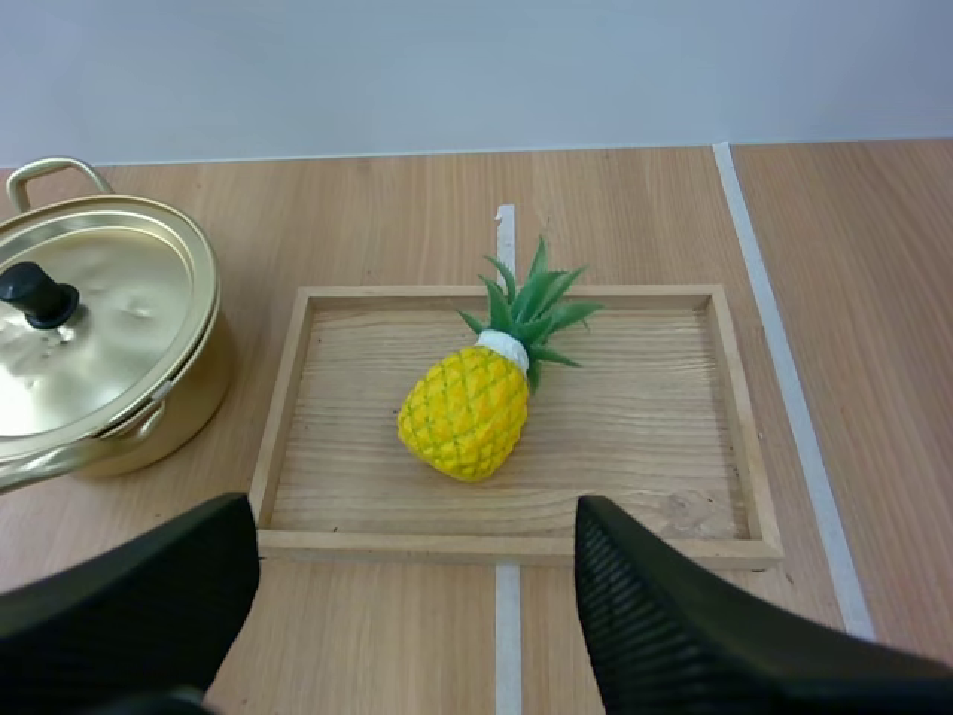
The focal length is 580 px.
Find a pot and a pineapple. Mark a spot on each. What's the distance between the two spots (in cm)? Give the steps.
Pot: at (116, 346), depth ≈ 29.0 cm
Pineapple: at (462, 420), depth ≈ 26.6 cm
Difference in the image plane ≈ 17.8 cm
Depth difference = 29.0 - 26.6 = 2.4 cm
Straight-line distance = √(difference in the image plane² + depth difference²) = √(17.8² + 2.4²) = 18.0 cm
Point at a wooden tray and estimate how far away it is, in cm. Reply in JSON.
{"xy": [646, 428], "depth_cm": 31.8}
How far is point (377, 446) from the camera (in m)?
0.323
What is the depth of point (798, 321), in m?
0.356
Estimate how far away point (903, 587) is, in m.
0.278
